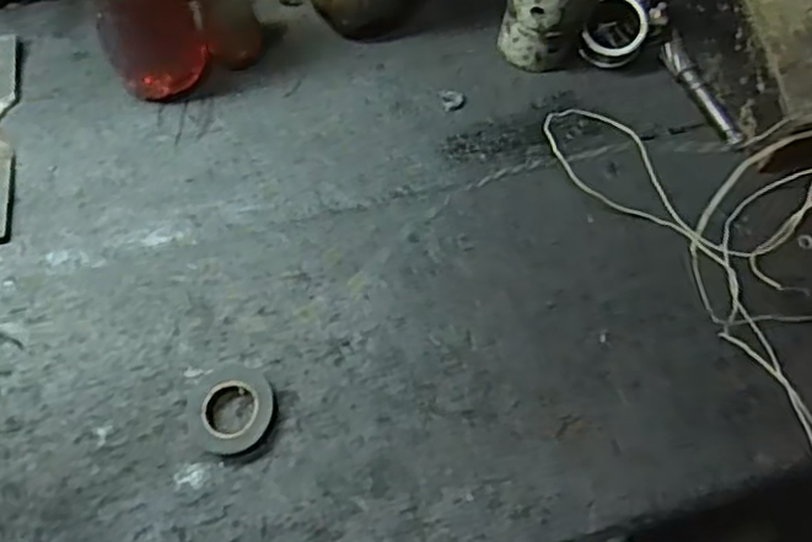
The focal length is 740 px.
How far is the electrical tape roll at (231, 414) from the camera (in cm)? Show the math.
Opposite edges: (236, 369), (236, 459)
Physical span ≈ 6.4 cm
Span in pixels = 459 - 369 = 90 px
Distance from the camera = focal length × physical span / span in pixels = 740 × 6.4 / 90 = 52.6 cm
